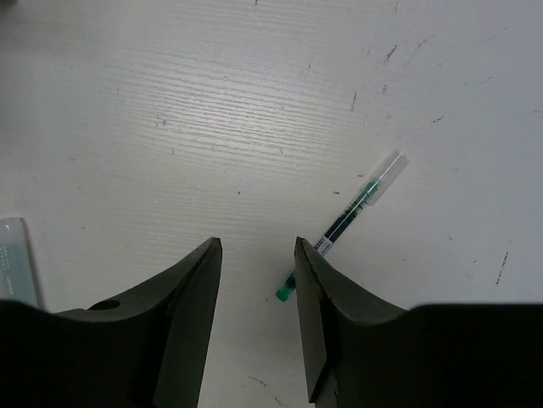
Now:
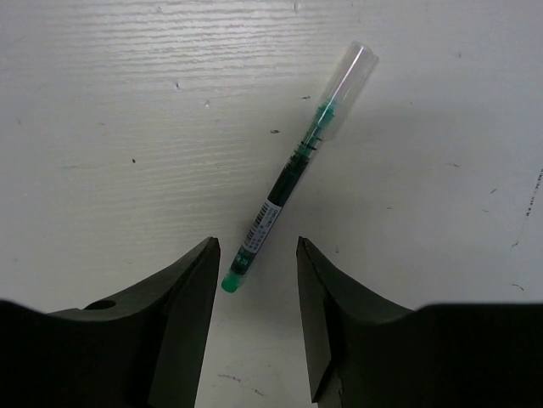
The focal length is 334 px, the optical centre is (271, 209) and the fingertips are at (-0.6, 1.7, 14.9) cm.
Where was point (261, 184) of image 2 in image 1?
[321, 225]
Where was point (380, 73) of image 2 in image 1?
[409, 170]
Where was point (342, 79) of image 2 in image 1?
[385, 169]
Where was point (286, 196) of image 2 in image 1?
[337, 236]
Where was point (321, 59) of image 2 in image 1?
[374, 155]
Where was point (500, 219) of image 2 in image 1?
[478, 283]
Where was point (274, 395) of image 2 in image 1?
[289, 405]
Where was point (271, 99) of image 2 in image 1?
[338, 171]
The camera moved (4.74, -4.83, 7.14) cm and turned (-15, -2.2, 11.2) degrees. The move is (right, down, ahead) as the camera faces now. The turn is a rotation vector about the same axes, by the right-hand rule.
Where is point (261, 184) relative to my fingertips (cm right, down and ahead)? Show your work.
Same point in image 1: (321, 225)
Lens distortion: small
Without the rotation = (321, 225) rotated by (15, 2.2, -11.2) degrees = (329, 125)
Parallax in x = 329 - 261 = 68 px
Pixels from centre = 329 - 271 = 58 px
Depth = (focal length × move right - pixels from centre × move ahead) / parallax = (334 × 4.74 - 58 × 7.14) / 68 = (1583.16 - 414.12) / 68 = 1169.04 / 68 = 17.2 cm
Right of the camera = (x - centre x) × depth / focal length = (261 - 271) × 17.2 / 334 = -0.5 cm
Down from the camera = (y - centre y) × depth / focal length = (184 - 209) × 17.2 / 334 = -1.3 cm
Offset = (right, down, depth) - fingertips = (-0.5, -1.3, 17.2) - (-0.6, 1.7, 14.9) = (0.1, -3.0, 2.3) cm
Is that point where the fingertips would close? no
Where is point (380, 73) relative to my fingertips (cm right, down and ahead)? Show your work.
Same point in image 1: (409, 170)
Lens distortion: small
Without the rotation = (409, 170) rotated by (15, 2.2, -11.2) degrees = (416, 44)
Parallax in x = 416 - 380 = 36 px
Pixels from centre = 416 - 271 = 145 px
Depth = (focal length × move right - pixels from centre × move ahead) / parallax = (334 × 4.74 - 145 × 7.14) / 36 = (1583.16 - 1035.3) / 36 = 547.86 / 36 = 15.2 cm
Right of the camera = (x - centre x) × depth / focal length = (380 - 271) × 15.2 / 334 = 5.0 cm
Down from the camera = (y - centre y) × depth / focal length = (73 - 209) × 15.2 / 334 = -6.2 cm
Offset = (right, down, depth) - fingertips = (5.0, -6.2, 15.2) - (-0.6, 1.7, 14.9) = (5.6, -7.9, 0.3) cm
Is that point where the fingertips would close? no
